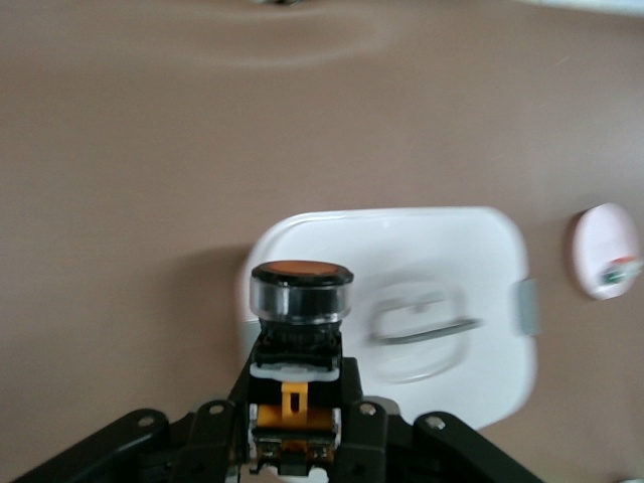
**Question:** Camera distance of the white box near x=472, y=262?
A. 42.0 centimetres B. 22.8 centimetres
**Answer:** A

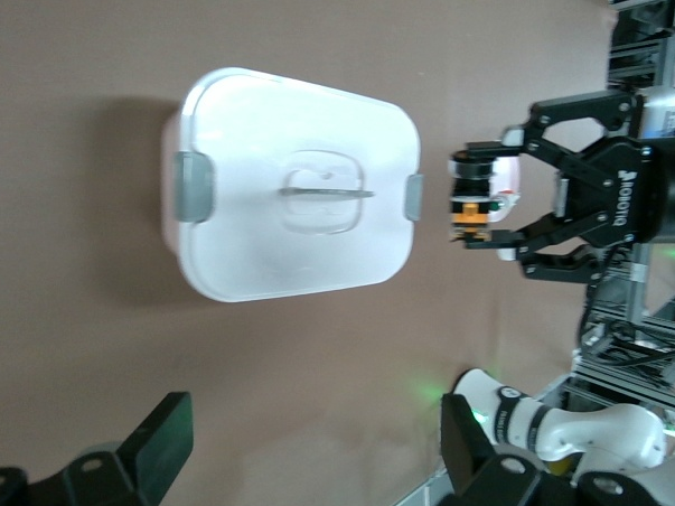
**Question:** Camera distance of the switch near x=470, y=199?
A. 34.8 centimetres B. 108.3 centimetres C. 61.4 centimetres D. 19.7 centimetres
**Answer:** A

